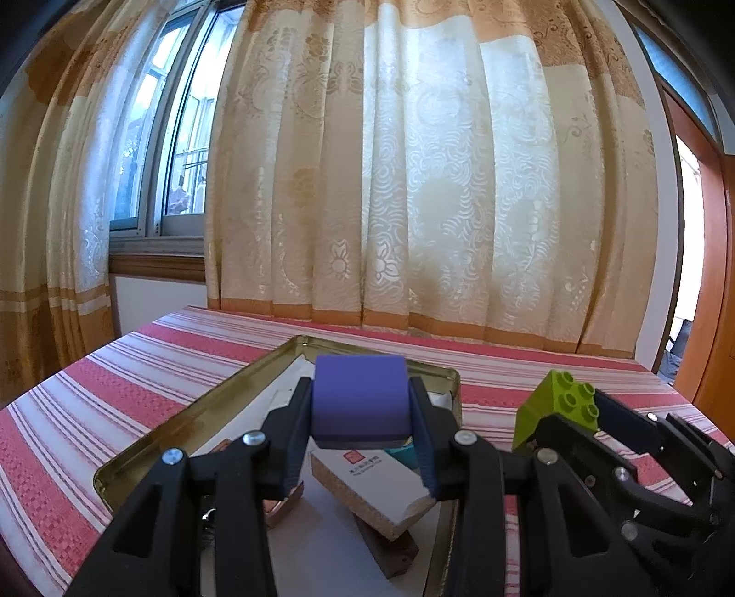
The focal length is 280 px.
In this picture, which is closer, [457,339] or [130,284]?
[457,339]

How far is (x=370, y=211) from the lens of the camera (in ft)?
1.510

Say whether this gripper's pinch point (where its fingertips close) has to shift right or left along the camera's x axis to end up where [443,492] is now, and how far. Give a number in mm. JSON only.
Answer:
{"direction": "right", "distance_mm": 24}

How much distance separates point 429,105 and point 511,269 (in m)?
0.361

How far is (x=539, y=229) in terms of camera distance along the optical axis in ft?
1.442

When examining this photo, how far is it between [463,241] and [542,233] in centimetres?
16.9

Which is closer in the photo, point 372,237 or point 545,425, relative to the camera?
point 545,425

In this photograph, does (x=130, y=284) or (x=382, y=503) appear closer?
(x=382, y=503)

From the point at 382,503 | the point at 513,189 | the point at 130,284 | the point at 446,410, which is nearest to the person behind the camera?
the point at 446,410

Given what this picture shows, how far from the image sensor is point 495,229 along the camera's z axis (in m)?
0.472

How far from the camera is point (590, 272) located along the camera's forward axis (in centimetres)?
44.8

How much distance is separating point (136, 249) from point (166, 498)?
89.3 cm

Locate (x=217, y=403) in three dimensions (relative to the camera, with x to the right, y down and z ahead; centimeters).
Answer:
(-12.1, 7.6, 20.8)

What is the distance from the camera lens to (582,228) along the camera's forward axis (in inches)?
16.86

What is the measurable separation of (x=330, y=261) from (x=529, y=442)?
1.470 feet

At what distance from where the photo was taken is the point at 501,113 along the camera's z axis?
38.8 cm

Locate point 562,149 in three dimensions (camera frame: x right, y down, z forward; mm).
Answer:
(425, -346, 395)

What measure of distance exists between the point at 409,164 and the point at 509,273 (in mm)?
284

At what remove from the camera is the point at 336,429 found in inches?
3.94

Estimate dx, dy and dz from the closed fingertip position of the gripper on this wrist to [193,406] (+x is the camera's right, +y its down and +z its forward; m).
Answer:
(-0.127, 0.036, 0.049)

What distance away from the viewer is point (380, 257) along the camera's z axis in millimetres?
486

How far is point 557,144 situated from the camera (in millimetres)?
371

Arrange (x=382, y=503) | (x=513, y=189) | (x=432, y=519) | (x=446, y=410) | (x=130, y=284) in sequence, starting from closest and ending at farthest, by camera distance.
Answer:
(x=446, y=410) → (x=382, y=503) → (x=432, y=519) → (x=513, y=189) → (x=130, y=284)

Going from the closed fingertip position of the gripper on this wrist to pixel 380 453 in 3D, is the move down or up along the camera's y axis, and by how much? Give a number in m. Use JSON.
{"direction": "down", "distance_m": 0.057}

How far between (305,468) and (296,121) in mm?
529

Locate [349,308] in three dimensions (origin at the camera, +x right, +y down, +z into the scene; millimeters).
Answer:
(-18, -10, 530)

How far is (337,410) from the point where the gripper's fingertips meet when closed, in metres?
0.028
